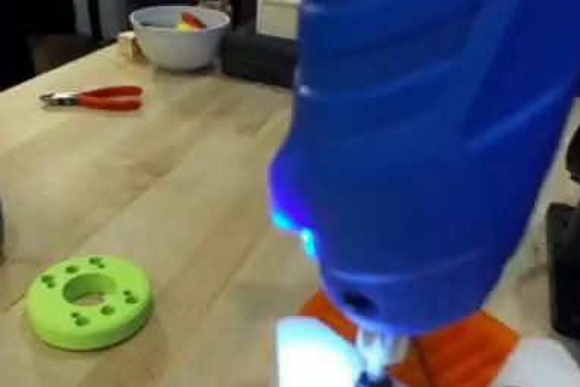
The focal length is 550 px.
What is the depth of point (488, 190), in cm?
10.7
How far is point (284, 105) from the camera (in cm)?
76.9
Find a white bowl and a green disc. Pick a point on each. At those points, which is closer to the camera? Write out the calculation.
White bowl: at (182, 50), depth ≈ 81.3 cm
Green disc: at (88, 296), depth ≈ 41.9 cm
Compare the depths: 41.9 < 81.3
Closer: green disc
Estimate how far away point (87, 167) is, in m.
0.594
